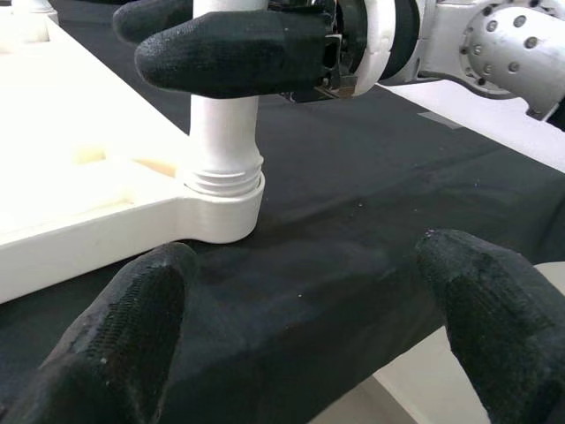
camera range to point (259,26) ... 13 cm.
distant one of point (253,255), point (101,235) ... Point (253,255).
closer: point (380,126) or point (221,253) ... Point (221,253).
